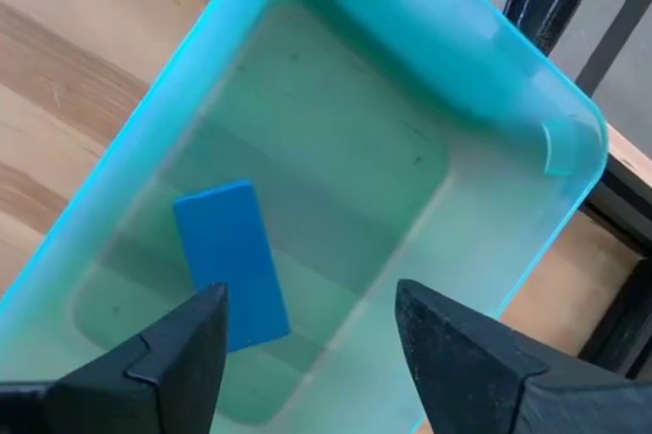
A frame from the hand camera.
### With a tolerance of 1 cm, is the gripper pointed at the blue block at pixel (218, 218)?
no

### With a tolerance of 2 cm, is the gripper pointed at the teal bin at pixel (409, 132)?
no

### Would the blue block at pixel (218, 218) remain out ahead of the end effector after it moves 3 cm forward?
yes

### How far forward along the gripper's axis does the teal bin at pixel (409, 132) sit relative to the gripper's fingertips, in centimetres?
9.9 cm

